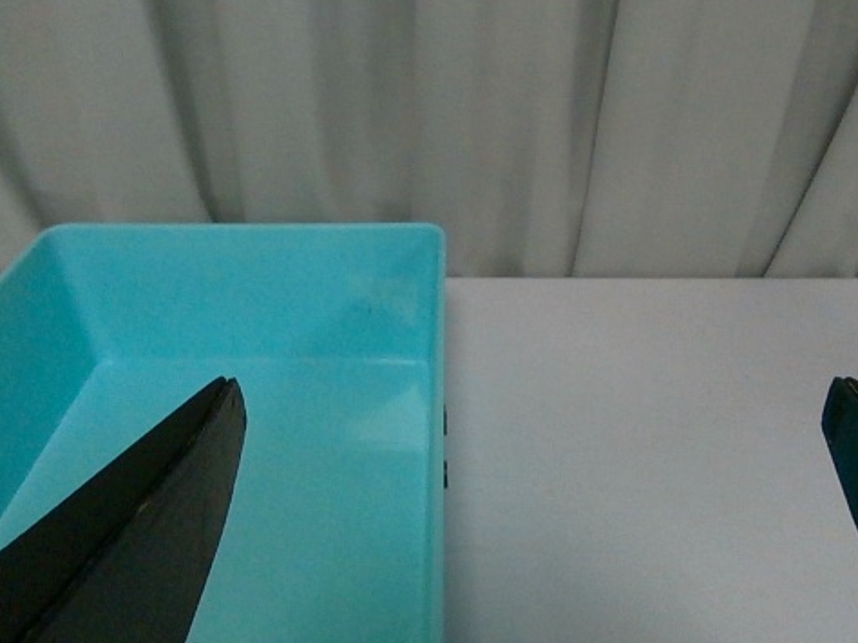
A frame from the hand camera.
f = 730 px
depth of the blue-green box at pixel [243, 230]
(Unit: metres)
0.434 m

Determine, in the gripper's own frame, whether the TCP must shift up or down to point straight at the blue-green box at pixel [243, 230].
Down

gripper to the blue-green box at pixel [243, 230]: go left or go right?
Left

